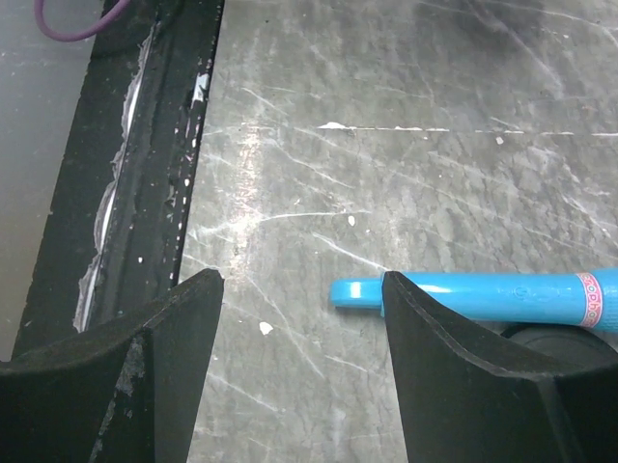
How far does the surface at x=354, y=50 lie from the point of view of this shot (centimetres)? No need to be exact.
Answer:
Roughly 39 cm.
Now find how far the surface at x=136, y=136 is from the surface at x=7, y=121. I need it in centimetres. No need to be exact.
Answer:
Roughly 13 cm in a straight line.
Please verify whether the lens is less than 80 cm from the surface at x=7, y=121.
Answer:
yes
